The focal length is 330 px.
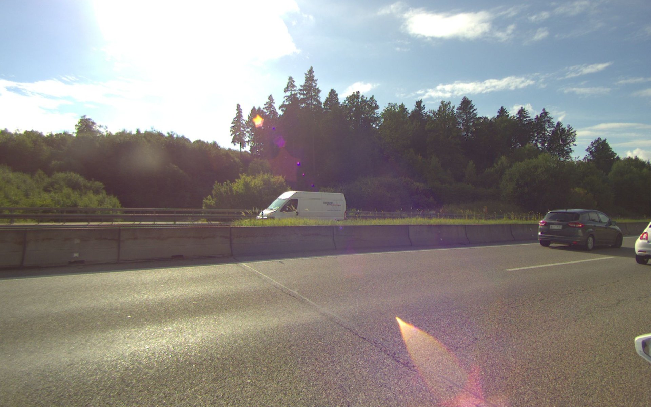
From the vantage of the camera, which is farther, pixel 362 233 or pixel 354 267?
pixel 362 233

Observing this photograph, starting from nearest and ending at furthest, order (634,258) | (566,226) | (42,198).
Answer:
(634,258), (566,226), (42,198)

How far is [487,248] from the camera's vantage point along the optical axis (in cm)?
1261

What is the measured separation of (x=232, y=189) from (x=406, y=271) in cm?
2697

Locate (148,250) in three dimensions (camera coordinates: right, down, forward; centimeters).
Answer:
(-463, 111, 860)

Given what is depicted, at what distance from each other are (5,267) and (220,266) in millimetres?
4372

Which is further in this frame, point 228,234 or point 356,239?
point 356,239

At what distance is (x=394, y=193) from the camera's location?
186ft

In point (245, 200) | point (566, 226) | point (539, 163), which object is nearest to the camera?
point (566, 226)

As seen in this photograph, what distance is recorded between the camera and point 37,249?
753 centimetres

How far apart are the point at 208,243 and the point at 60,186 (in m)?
65.2

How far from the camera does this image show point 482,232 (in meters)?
15.9

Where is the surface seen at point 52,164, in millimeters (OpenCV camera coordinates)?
(-62475, -9020, 75810)

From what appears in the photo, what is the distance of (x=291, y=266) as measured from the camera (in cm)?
814

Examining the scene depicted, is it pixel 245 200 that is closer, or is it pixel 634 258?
pixel 634 258

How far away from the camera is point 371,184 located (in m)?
56.4

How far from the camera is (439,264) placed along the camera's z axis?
8988 millimetres

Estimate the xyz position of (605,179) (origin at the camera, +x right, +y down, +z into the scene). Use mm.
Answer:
(65283, -5891, 78465)

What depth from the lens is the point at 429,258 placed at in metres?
9.92

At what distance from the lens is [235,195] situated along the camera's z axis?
32159 millimetres

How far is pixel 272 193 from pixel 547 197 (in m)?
51.6

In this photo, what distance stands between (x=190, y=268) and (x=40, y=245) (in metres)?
3.36

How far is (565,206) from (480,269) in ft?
232
